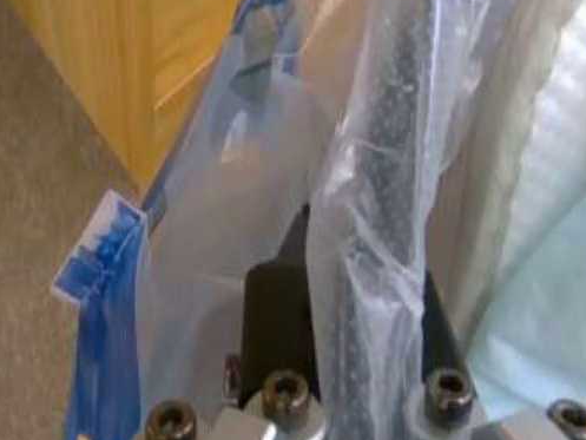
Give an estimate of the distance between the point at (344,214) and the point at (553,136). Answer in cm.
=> About 6.8 cm
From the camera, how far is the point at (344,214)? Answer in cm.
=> About 11.1 cm
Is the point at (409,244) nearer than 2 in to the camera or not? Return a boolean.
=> False
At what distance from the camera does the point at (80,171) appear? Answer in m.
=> About 0.533 m
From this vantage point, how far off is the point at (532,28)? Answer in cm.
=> About 14.1 cm
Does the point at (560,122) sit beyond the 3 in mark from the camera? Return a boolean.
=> True
